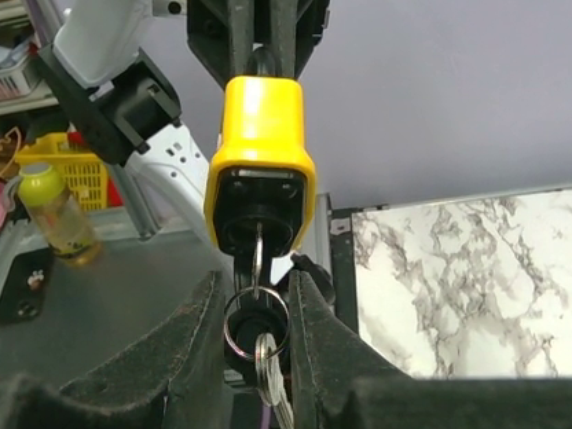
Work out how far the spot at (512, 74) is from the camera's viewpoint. about 72.7 cm
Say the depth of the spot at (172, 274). about 80.9 cm
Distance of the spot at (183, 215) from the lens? about 56.9 cm
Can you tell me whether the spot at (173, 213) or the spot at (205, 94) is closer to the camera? the spot at (205, 94)
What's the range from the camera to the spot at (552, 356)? about 60.2 cm
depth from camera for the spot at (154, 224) about 87.7 cm
